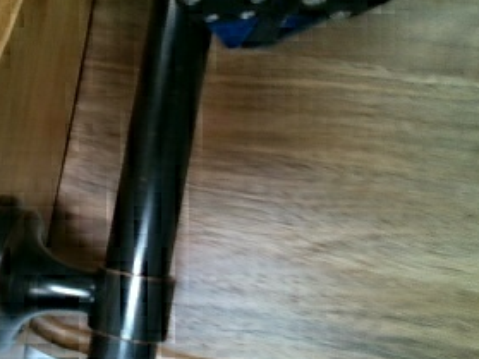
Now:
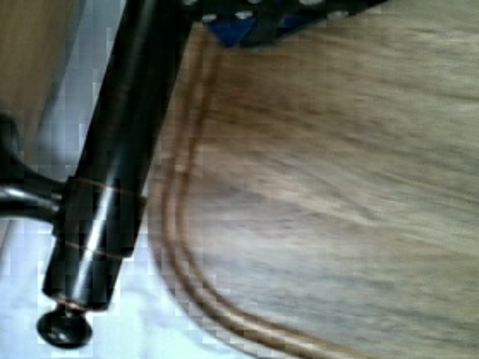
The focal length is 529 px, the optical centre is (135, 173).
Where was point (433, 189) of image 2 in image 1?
[223, 193]
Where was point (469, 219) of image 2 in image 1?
[257, 216]
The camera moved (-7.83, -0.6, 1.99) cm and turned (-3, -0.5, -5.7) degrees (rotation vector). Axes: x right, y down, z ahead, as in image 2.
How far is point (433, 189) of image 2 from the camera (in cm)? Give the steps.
Match in image 1: (223, 193)
Lens distortion: small
Corrected for the turn = (223, 193) rotated by (3, 0.5, 5.7) degrees = (227, 174)
Shift in x = 227 - 433 = -206 px
Pixels from centre = 227 - 135 = 92 px
Depth = (focal length × move right - pixels from centre × move ahead) / shift = (529 × (-7.83) - 92 × 1.99) / (-206) = (-4142.07 - 183.08) / (-206) = -4325.15 / (-206) = 21.0 cm
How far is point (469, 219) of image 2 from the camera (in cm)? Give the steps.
Match in image 1: (257, 216)
Lens distortion: small
Corrected for the turn = (257, 216) rotated by (3, 0.5, 5.7) degrees = (258, 200)
Shift in x = 258 - 469 = -211 px
Pixels from centre = 258 - 135 = 123 px
Depth = (focal length × move right - pixels from centre × move ahead) / shift = (529 × (-7.83) - 123 × 1.99) / (-211) = (-4142.07 - 244.77) / (-211) = -4386.84 / (-211) = 20.8 cm
